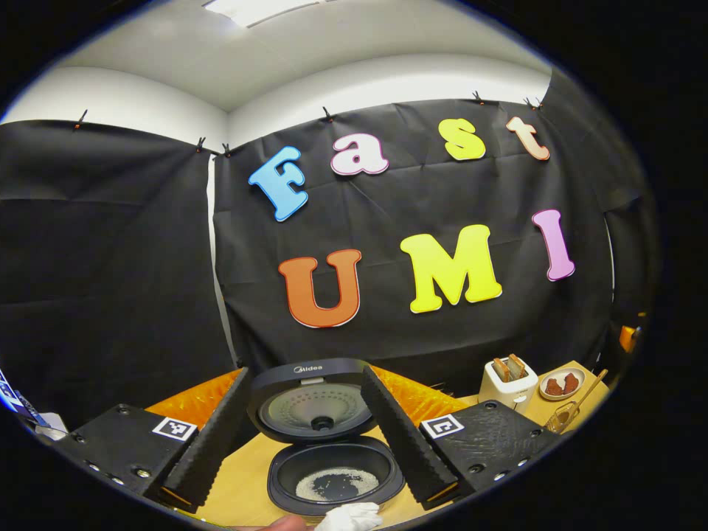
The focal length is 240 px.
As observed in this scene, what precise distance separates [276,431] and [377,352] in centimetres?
47.4

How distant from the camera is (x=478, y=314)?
2.273 ft

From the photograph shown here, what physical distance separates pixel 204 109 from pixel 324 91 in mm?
1026

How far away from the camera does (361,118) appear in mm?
864

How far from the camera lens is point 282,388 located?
25.5cm

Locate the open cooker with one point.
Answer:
(334, 472)

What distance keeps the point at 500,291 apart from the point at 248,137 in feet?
5.922

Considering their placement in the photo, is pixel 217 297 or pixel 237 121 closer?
pixel 217 297

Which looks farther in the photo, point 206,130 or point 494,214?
point 206,130

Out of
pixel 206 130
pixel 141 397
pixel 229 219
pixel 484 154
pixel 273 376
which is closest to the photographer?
pixel 273 376

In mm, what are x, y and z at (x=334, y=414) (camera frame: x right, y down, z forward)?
(-20, 291, 330)

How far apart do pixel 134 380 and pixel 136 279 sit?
0.395 m

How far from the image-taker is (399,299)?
75.3cm

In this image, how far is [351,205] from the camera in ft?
2.741

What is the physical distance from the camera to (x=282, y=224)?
2.892 ft

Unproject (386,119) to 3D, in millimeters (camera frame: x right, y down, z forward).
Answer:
(173, -713, 834)

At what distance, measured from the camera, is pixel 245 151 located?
3.004ft

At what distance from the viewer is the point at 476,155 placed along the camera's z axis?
2.401 feet
